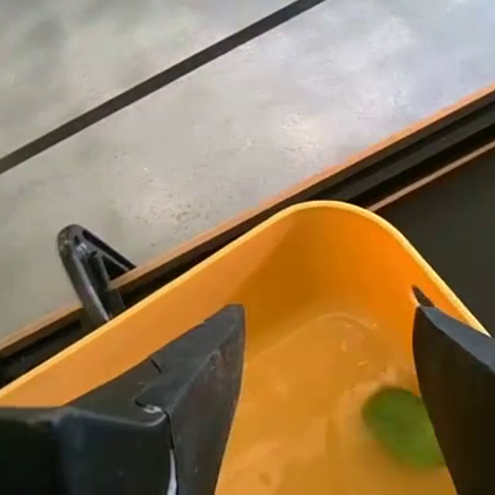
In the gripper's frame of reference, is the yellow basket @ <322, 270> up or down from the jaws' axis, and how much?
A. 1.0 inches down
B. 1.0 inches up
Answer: A
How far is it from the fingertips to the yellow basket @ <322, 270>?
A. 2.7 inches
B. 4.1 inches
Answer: B
